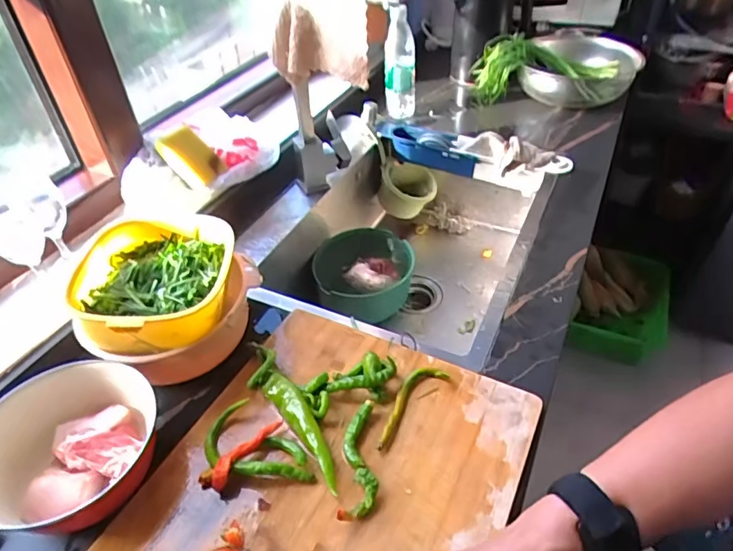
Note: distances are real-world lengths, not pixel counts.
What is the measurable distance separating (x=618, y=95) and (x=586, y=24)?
14.75 inches

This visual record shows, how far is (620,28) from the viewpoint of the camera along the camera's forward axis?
1458mm

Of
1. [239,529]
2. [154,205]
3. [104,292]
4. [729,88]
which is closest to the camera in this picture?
[239,529]

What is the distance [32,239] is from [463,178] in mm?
769

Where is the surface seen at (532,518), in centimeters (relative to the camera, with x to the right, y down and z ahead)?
(11.2, 16.3, 34.3)

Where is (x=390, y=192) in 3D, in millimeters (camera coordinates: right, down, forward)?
(51, -179, 1092)

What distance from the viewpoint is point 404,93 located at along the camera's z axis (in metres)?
1.133

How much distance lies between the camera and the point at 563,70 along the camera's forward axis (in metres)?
1.082

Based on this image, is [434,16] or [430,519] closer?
[430,519]

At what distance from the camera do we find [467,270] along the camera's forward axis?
1.063 m

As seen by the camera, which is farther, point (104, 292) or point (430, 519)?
point (104, 292)

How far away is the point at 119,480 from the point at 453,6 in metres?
1.208

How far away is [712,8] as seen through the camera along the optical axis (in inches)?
46.83

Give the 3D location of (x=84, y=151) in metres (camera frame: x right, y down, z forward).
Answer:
(-0.456, -0.199, 0.822)

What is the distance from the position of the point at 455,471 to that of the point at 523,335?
0.227 m

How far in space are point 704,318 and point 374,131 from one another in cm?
109.7

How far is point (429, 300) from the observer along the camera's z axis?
1035mm

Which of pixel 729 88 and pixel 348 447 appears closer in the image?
pixel 348 447

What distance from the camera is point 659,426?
344mm

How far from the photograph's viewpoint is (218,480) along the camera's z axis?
503 millimetres

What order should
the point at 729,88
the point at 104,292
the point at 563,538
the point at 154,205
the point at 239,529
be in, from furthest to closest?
the point at 729,88 > the point at 154,205 > the point at 104,292 > the point at 239,529 > the point at 563,538

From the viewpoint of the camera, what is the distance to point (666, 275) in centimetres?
156.2

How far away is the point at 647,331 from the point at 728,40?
0.785 metres
